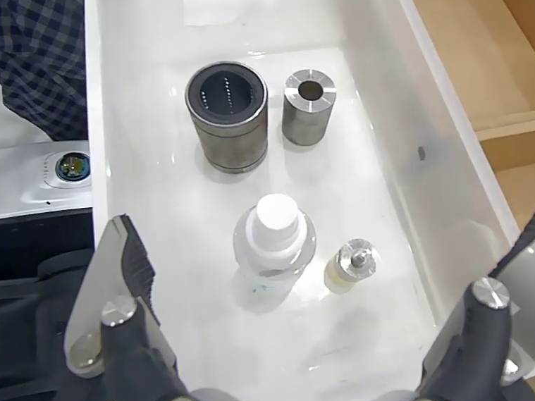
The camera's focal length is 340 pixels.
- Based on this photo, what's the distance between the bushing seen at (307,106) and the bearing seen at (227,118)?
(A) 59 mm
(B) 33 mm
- A
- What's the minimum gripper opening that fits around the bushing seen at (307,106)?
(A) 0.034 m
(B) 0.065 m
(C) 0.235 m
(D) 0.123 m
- A
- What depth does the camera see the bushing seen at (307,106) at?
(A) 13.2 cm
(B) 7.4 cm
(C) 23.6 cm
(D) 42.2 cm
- C
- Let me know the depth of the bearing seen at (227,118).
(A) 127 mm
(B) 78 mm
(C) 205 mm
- C
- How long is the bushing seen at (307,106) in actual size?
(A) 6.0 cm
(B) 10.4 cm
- A
